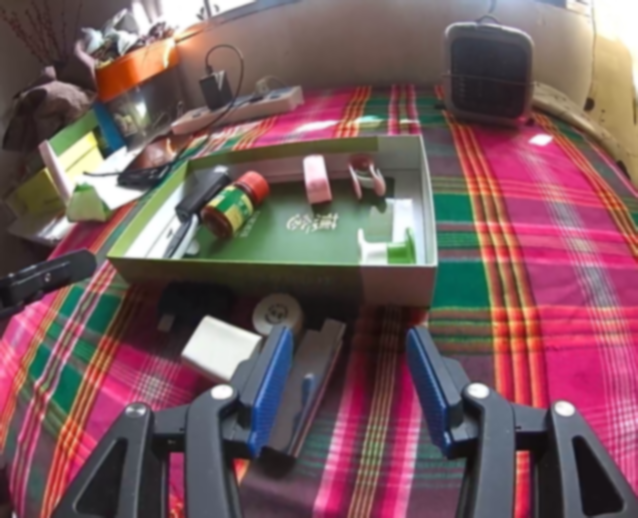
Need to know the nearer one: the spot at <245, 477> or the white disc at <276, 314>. the spot at <245, 477>
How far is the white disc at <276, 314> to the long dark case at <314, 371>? 3.6 cm
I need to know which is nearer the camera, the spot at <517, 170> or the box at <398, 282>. the box at <398, 282>
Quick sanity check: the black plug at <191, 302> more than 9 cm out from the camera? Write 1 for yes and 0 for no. 1
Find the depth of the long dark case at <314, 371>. 14.0 cm
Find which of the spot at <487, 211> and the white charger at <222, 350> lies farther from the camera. the spot at <487, 211>
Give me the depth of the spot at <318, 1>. 42.0 cm
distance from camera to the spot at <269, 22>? 47.4 cm
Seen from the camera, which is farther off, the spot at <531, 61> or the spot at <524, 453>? the spot at <531, 61>
